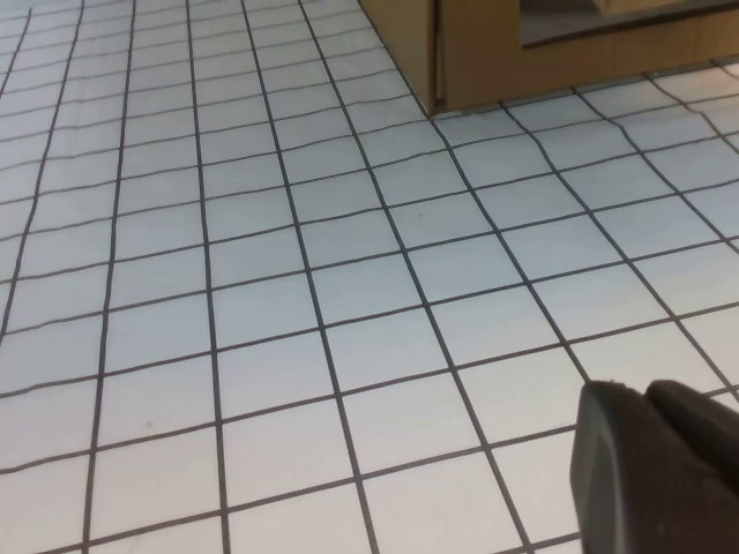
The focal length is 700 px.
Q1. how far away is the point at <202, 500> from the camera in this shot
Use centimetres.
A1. 24.3 cm

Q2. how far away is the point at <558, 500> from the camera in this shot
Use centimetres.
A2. 22.9 cm

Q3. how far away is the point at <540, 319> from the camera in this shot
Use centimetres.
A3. 28.9 cm

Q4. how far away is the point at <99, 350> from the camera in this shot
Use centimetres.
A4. 30.1 cm

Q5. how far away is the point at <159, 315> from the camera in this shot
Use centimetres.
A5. 31.4 cm

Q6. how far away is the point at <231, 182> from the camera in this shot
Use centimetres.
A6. 38.6 cm

